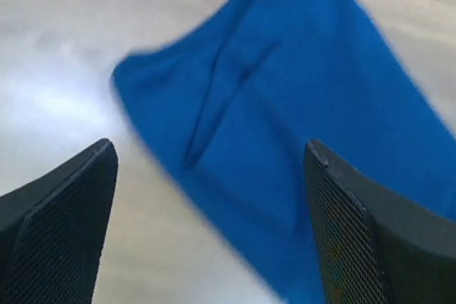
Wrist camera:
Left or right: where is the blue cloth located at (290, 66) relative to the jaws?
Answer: Right.
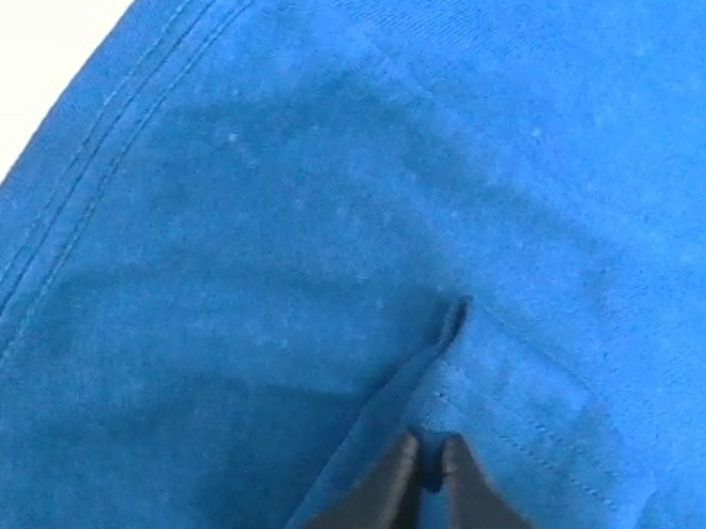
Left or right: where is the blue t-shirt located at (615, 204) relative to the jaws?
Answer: Right.
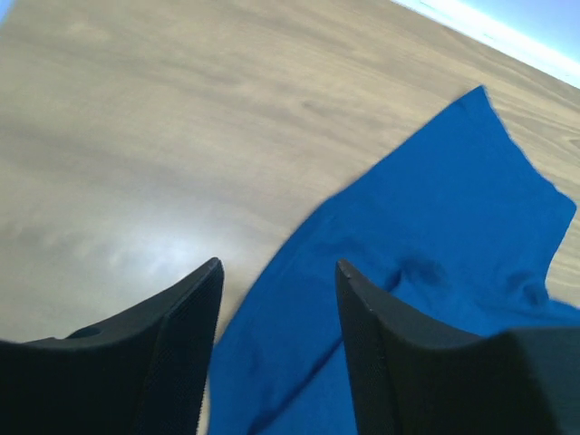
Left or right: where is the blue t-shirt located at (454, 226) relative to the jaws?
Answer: Right.
